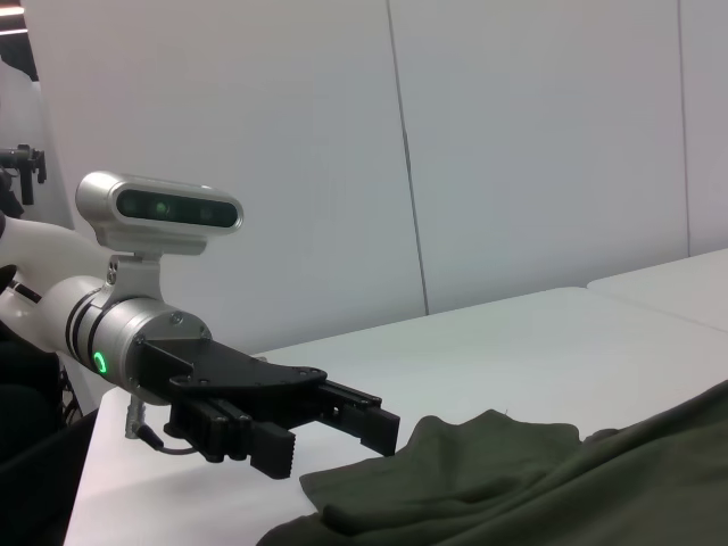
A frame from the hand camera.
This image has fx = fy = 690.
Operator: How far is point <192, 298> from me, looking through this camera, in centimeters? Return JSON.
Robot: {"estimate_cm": 86.5}
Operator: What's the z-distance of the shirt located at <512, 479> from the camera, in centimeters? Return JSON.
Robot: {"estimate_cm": 42.7}
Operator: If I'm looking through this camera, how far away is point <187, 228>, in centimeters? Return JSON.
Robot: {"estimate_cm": 42.5}
